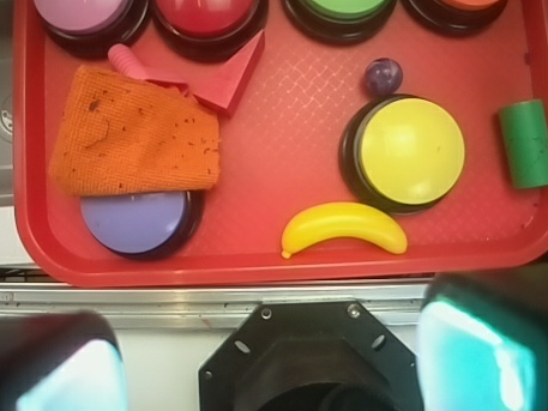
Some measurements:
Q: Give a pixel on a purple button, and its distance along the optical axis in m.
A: column 134, row 223, 0.260 m
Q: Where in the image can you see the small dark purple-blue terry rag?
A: Small dark purple-blue terry rag not visible
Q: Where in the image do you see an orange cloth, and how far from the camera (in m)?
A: column 134, row 137, 0.233 m
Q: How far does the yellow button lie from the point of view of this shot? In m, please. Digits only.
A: 0.257
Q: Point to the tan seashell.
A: Not found
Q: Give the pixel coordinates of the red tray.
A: column 270, row 249
